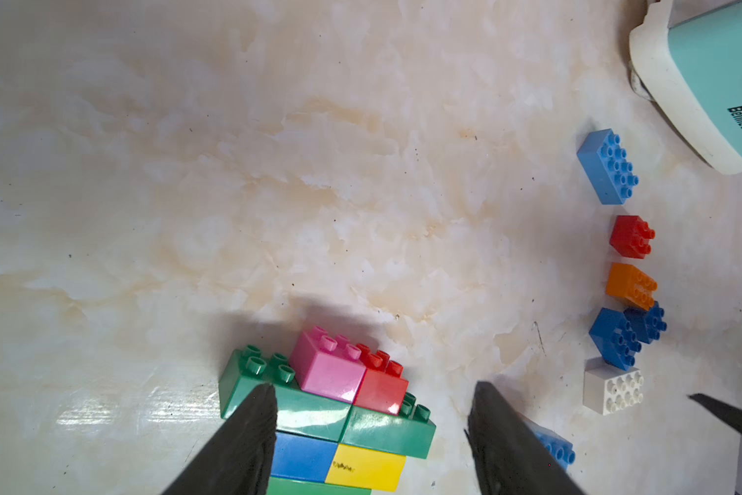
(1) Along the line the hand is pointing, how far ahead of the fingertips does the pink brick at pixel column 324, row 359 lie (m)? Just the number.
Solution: 0.058
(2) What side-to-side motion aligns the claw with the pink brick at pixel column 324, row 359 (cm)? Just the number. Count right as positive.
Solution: -2.3
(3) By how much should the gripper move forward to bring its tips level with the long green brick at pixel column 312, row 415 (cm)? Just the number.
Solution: 4.4
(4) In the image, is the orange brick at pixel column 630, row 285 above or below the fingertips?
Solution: above
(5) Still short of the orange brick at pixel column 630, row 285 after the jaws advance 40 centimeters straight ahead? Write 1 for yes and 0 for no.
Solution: 0
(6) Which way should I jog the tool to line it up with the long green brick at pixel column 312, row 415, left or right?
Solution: left
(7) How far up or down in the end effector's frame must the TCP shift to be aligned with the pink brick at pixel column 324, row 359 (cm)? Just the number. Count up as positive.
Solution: -4.9
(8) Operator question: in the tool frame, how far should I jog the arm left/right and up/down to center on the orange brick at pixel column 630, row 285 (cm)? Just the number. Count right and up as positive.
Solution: +25.9, -11.6
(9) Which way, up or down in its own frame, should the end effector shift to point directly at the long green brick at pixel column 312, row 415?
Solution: down
